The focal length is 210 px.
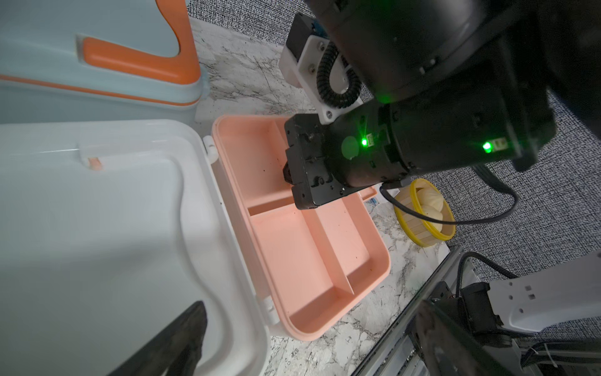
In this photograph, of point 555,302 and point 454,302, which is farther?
point 454,302

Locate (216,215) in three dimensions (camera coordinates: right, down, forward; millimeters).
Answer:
(-76, 19, 175)

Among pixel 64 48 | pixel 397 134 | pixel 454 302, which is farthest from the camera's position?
pixel 454 302

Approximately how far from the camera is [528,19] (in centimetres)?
6.9

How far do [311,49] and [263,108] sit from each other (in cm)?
30.9

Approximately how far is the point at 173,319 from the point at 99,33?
20.1 centimetres

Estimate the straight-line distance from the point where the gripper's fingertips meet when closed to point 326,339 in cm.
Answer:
25.9

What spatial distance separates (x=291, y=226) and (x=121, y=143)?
17.4cm

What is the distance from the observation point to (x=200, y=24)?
455mm

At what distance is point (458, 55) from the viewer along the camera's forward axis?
0.241 ft

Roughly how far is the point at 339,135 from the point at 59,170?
0.626 ft

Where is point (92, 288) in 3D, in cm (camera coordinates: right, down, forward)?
(-13.1, 5.5, 12.8)

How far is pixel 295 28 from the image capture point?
0.543 ft

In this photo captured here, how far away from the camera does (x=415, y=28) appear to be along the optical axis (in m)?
0.070

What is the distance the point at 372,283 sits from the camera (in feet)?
0.853

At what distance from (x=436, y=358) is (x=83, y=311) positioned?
7.37 inches

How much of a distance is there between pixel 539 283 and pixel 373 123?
359mm

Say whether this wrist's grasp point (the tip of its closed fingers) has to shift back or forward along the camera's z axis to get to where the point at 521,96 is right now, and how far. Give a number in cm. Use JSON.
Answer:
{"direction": "back", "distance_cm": 1.7}

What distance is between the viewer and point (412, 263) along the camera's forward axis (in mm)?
490

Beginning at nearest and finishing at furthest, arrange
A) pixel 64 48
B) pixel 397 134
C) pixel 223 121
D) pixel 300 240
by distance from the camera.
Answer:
pixel 397 134 → pixel 64 48 → pixel 223 121 → pixel 300 240

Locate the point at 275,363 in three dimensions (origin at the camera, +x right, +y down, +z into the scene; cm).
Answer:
(-3.8, 19.8, 25.8)

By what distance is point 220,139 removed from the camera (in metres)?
0.205

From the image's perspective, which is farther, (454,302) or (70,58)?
(454,302)

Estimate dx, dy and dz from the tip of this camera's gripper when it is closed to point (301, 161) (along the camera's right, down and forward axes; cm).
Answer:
(-0.4, -7.0, 5.4)

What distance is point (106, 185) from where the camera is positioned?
0.151 meters

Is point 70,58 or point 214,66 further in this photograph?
point 214,66

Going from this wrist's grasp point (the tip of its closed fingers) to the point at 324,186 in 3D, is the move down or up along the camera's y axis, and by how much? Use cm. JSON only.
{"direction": "up", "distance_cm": 5.4}
